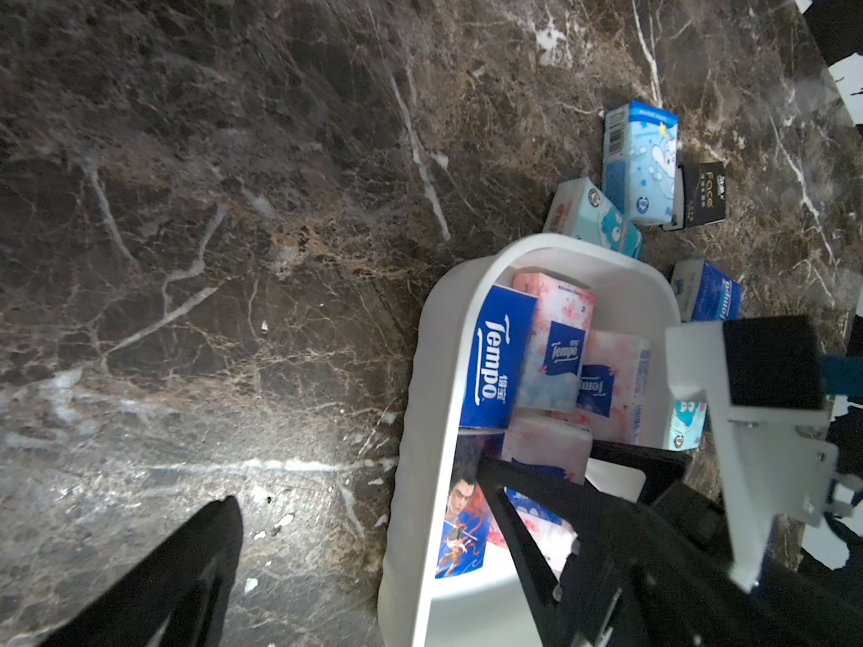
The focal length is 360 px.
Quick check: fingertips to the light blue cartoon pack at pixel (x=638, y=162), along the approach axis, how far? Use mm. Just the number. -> 203
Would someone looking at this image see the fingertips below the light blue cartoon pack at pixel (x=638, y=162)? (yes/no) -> yes
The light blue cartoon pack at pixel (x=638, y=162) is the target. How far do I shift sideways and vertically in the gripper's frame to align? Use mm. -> right by 141; up by 62
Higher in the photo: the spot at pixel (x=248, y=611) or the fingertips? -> the fingertips
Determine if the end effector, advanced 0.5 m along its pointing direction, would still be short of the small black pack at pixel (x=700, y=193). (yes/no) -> no
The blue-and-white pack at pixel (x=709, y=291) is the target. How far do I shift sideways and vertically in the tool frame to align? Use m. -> right by 0.230; down by 0.033
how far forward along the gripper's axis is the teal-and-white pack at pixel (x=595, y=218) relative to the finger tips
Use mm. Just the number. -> 163
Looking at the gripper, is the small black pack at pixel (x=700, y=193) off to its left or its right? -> right
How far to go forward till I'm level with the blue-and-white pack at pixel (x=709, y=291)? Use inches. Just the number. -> 8.5
